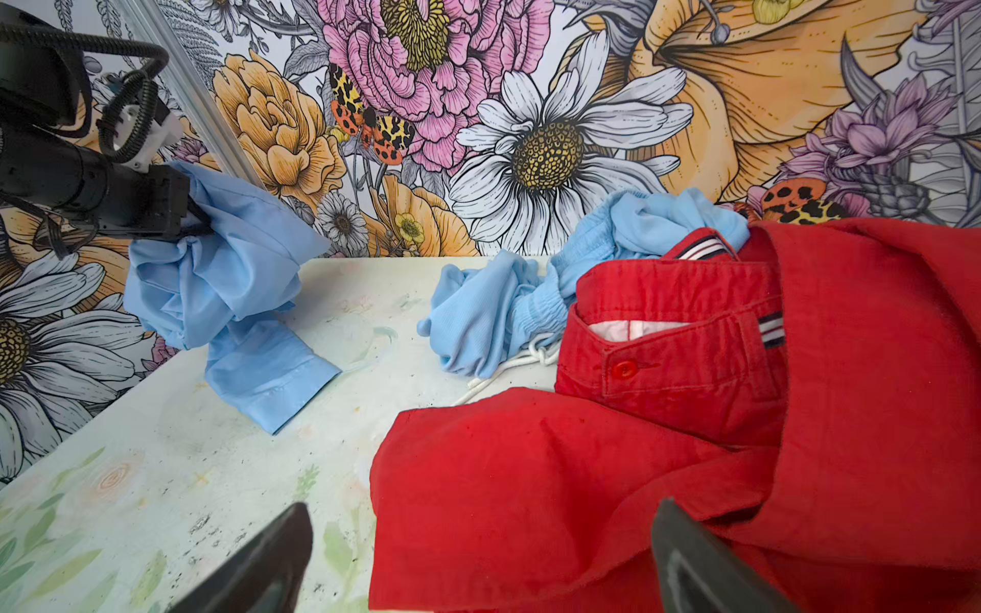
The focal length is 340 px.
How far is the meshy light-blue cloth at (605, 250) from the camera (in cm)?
35.7
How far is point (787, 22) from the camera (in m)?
0.315
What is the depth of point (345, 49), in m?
0.494
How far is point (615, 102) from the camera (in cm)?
40.3
